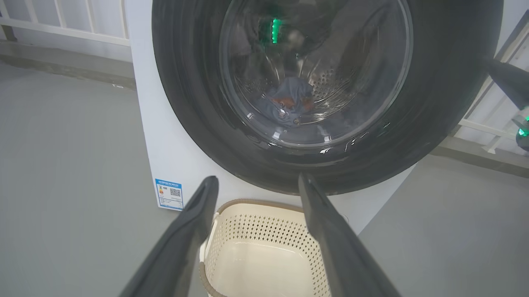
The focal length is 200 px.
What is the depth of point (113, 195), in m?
0.569
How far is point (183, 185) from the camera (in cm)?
49.3
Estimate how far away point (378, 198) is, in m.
0.480
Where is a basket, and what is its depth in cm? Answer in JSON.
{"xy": [265, 231], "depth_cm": 53.3}
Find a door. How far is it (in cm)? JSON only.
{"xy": [186, 82], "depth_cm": 32.2}
